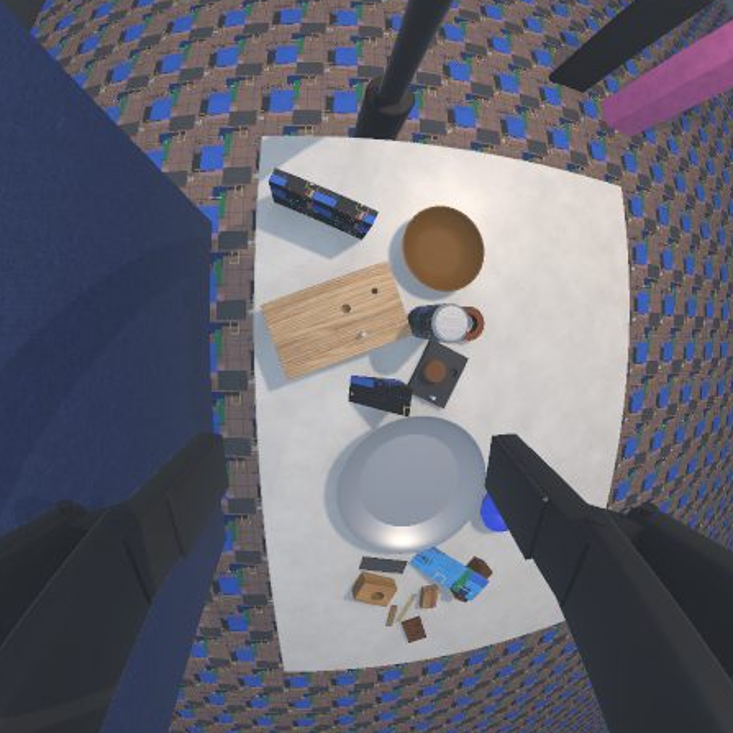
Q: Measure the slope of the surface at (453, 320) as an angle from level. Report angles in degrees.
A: 0 degrees
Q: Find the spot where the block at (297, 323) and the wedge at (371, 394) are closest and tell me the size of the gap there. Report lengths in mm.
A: 35 mm
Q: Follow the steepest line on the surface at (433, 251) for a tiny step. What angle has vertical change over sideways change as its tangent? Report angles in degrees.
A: 0 degrees
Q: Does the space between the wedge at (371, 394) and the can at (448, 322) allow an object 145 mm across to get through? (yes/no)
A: no
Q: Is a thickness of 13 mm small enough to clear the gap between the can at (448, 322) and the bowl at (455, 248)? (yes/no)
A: yes
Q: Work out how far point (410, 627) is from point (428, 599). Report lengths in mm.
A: 98 mm
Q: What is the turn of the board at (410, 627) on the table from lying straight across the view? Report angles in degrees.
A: 74 degrees
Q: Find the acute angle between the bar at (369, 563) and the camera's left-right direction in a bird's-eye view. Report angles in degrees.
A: 15 degrees
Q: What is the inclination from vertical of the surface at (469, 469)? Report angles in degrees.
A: 57 degrees
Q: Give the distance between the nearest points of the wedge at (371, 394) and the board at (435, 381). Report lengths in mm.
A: 11 mm
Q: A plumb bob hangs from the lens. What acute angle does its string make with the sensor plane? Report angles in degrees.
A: 79 degrees
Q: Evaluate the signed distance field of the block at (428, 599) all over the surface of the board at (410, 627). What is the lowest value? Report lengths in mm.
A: 39 mm
